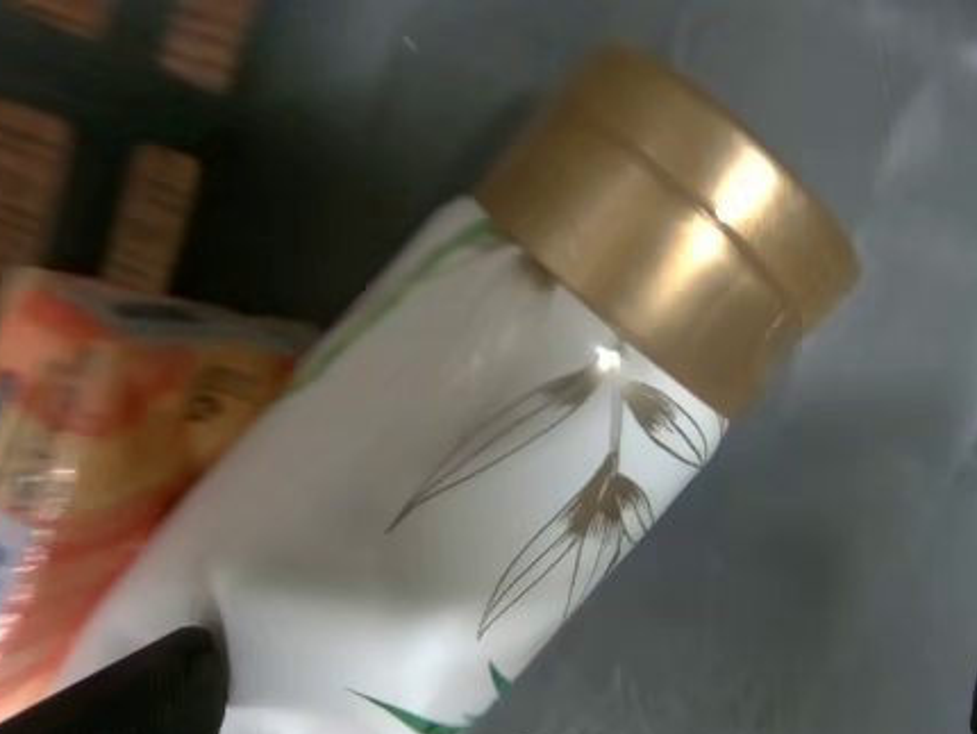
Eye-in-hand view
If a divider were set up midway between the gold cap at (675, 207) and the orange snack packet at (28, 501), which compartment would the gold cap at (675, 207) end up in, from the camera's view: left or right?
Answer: Right
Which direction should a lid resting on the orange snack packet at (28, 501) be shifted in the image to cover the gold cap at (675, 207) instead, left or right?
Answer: Right
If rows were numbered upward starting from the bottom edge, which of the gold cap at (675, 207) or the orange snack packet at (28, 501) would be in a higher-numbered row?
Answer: The gold cap
